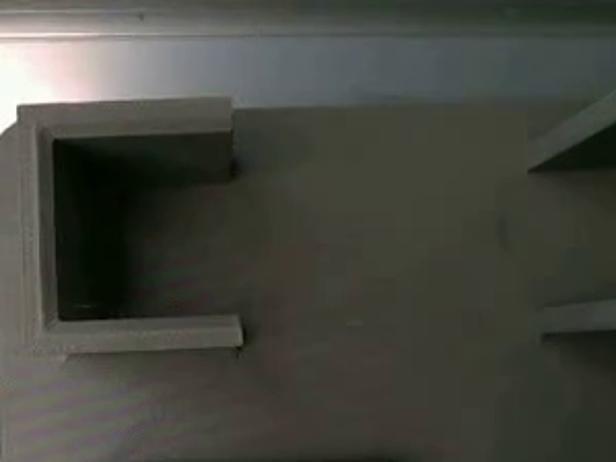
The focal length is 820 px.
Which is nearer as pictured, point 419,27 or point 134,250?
point 134,250

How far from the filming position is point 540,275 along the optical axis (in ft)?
0.560

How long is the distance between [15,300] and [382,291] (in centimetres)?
7.4

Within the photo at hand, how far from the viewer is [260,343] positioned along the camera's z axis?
162mm

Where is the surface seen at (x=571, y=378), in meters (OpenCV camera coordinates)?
(0.053, 0.030, 0.169)

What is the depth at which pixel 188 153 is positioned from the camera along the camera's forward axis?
0.464 ft

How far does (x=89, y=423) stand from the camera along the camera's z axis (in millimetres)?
156

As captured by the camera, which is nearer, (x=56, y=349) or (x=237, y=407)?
(x=56, y=349)

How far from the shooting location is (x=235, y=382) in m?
0.160

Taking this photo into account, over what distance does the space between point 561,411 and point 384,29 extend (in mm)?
88

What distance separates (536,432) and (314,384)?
46mm

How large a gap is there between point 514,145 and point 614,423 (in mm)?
60

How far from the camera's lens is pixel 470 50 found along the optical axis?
181mm

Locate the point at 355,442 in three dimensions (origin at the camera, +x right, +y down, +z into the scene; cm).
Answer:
(0.9, 4.2, 16.2)

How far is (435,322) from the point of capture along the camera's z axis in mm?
167

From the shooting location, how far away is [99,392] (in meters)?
0.157
